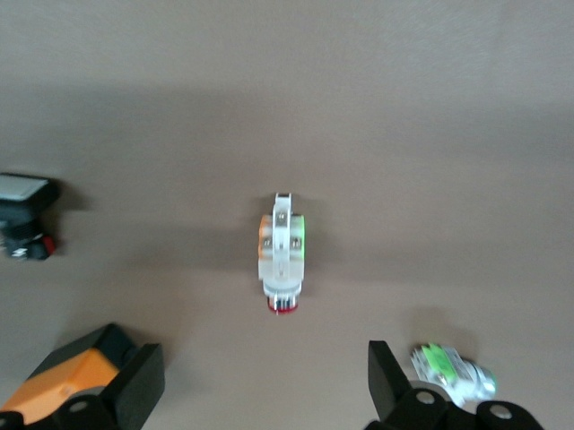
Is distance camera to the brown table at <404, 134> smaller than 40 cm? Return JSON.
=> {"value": true}
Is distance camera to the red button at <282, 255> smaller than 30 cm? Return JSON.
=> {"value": true}
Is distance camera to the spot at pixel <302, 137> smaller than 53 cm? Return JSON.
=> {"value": true}
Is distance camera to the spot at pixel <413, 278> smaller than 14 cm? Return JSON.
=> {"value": false}
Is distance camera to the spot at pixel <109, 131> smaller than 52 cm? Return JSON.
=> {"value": true}
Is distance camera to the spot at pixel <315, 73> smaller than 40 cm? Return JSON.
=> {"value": true}
